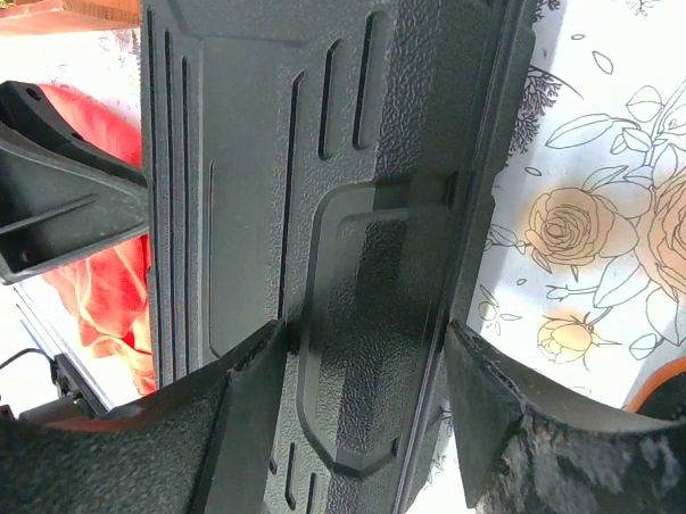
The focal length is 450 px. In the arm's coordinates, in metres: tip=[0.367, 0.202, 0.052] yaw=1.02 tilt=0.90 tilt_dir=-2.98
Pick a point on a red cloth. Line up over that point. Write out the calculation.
Red cloth: pixel (102, 289)
Spot straight below the gripper: (366, 327)
Error right in the picture ≈ -0.256 m
Error up in the picture ≈ -0.033 m (measured in the arm's xy plane; from this camera angle, the point appears above the landing spot)
Picture right, in the arm's axes = (cos(yaw), sin(yaw)) = (cos(1.02), sin(1.02)) = (0.523, 0.852)
Picture up, in the arm's axes = (-sin(yaw), cos(yaw)) = (-0.852, 0.523)
Move = error right × picture right + error up × picture up = -0.256 × (0.523, 0.852) + (-0.033) × (-0.852, 0.523) = (-0.106, -0.235) m
Target = tip + move = (0.367, 0.202) + (-0.106, -0.235) = (0.261, -0.033) m
Length of the move = √((-0.106)² + (-0.235)²) = 0.258 m
Lined up before moving (within 0.02 m)? 0.258 ≥ 0.02, so no
